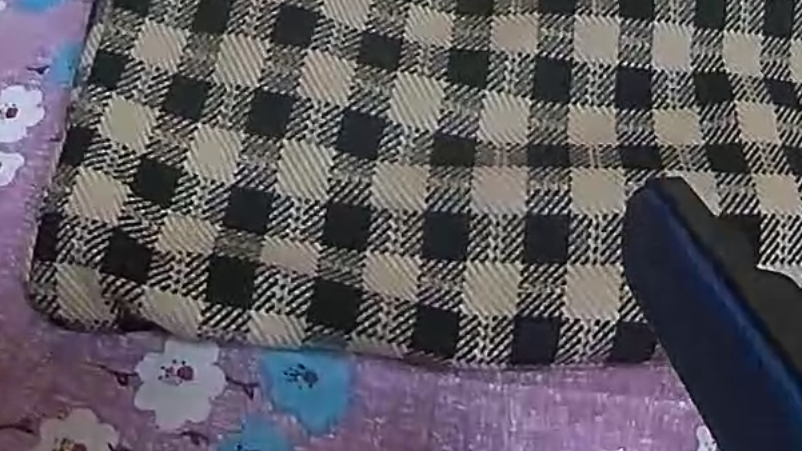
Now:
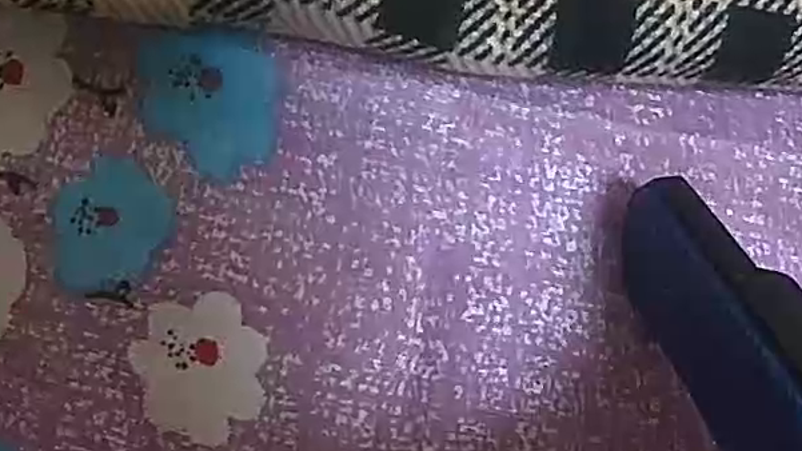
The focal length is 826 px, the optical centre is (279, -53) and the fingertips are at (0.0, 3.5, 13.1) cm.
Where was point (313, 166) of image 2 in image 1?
[373, 423]
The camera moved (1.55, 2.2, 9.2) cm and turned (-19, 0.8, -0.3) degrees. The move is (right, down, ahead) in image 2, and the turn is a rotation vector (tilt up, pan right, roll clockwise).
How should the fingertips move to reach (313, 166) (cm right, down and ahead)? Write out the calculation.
In image 1: (373, 423)
Lens distortion: too large to triangulate
Depth by eye ≈ 11.6 cm
Right of the camera = (x − centre x) × depth ÷ focal length = (313 − 279) × 11.6 ÷ 826 = 0.5 cm
Down from the camera = (y − centre y) × depth ÷ focal length = (166 − (-53)) × 11.6 ÷ 826 = 3.1 cm
From the fingertips = (right, down, depth) − fingertips = (0.5, 3.1, 11.6) − (0.0, 3.5, 13.1) = (0.5, -0.4, -1.5) cm
Would the fingertips close on that exact spot? yes
